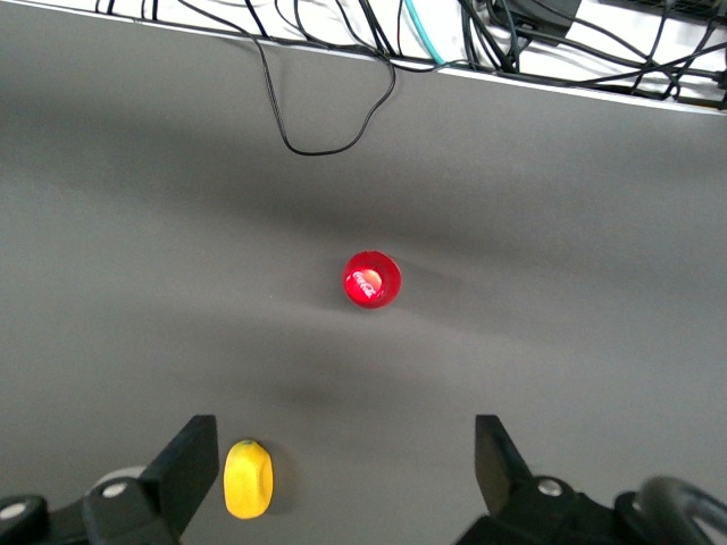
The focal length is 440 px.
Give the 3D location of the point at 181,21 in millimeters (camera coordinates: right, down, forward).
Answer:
(-214, -288, 494)

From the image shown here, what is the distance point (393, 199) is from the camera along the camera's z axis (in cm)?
48.7

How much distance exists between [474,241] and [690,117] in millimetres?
268

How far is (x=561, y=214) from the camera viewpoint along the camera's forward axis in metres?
0.478

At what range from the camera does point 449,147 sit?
0.483 meters

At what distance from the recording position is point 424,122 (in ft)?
1.586

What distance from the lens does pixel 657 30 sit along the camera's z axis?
0.472 metres

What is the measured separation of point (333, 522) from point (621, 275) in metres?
0.426

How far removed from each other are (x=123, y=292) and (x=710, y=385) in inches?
26.25

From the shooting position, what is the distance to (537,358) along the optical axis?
483 mm

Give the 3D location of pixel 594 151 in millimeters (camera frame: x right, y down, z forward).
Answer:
(247, -133, 475)

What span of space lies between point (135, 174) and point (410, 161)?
1.034 feet

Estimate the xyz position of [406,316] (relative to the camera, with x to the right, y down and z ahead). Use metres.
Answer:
(0.041, 0.048, 0.488)

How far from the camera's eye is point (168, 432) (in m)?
0.504

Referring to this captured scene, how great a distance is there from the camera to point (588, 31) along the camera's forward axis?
0.474 m

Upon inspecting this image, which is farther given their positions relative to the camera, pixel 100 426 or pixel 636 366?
pixel 100 426

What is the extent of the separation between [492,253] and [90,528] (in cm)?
44.8

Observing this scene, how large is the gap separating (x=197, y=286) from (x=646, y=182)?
1.684 feet

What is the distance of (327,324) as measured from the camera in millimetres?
493
